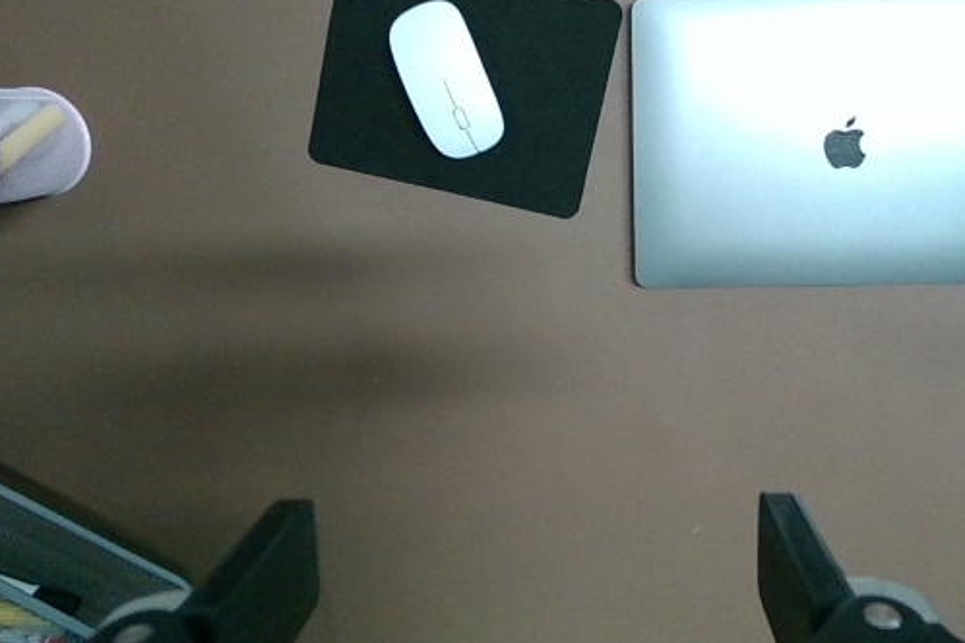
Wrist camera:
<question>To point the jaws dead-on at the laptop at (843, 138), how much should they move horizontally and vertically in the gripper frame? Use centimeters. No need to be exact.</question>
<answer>right by 19 and up by 9</answer>
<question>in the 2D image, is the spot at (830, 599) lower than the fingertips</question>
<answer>yes</answer>
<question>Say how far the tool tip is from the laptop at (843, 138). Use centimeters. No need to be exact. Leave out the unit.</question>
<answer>44</answer>
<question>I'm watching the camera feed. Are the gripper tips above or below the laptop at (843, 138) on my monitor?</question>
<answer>below</answer>
